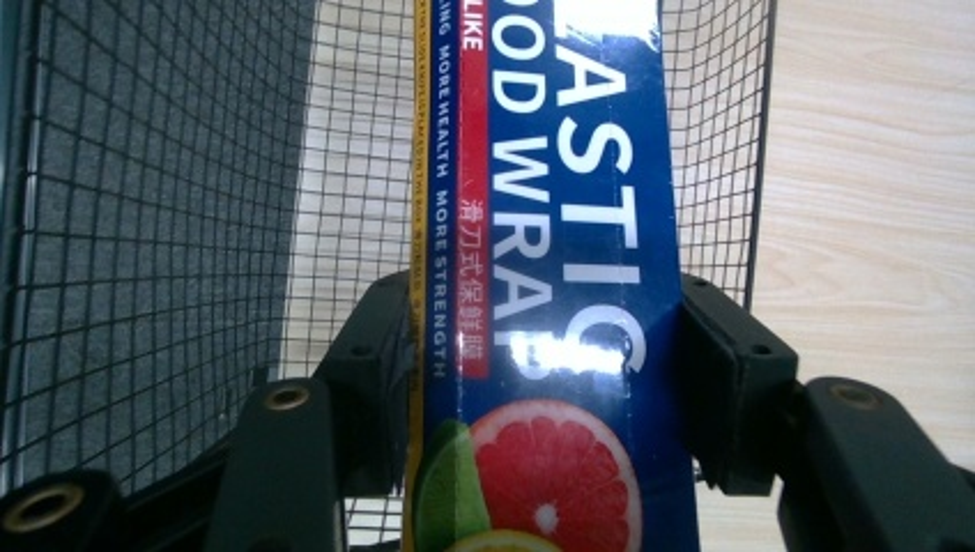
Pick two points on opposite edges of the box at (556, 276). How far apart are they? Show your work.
Physical span: about 4.7 cm
Endpoints: (412, 276), (677, 276)
Span in the image = 677 - 412 = 265 px
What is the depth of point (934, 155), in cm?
39.1
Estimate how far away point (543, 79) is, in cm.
9.3
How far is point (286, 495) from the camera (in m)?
0.052
